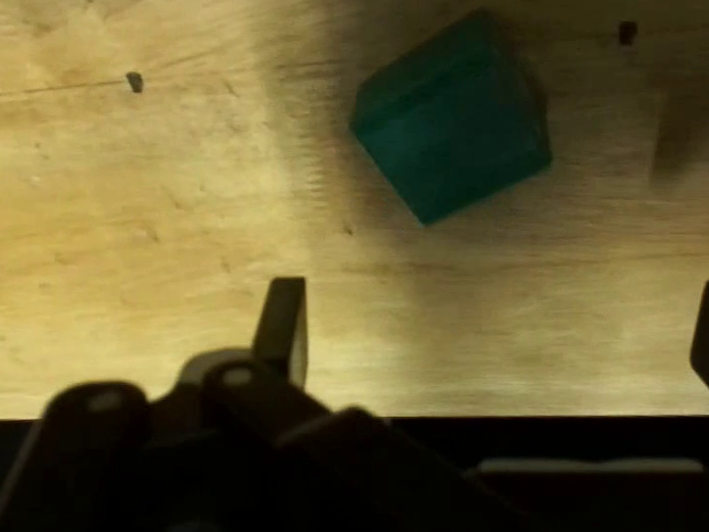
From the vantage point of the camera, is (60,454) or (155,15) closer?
(60,454)

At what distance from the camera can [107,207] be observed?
0.806ft

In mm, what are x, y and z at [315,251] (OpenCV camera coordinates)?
(-13, -5, 243)

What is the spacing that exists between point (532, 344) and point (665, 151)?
8.3 cm

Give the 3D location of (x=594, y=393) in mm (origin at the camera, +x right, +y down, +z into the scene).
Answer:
(89, 47, 263)

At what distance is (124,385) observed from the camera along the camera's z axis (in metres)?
0.111

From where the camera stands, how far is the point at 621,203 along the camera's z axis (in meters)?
0.216

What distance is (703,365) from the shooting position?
0.514 ft

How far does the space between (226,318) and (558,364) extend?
0.122 meters

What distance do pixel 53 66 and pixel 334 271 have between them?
0.353 ft

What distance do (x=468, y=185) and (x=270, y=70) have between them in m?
0.070

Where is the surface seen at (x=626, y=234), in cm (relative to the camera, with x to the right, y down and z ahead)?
(8.5, -1.0, 22.2)

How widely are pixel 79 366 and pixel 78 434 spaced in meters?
0.209

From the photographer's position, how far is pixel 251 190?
0.233 meters

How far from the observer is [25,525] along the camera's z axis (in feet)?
0.275

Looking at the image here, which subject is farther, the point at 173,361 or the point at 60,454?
the point at 173,361

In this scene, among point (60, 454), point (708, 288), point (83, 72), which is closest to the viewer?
point (60, 454)

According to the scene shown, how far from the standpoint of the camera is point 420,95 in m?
0.169

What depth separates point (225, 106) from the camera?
0.712ft

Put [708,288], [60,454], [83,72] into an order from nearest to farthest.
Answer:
[60,454]
[708,288]
[83,72]

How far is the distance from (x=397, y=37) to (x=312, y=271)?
8.7cm

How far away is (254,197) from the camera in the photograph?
234mm

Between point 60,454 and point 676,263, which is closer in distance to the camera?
point 60,454
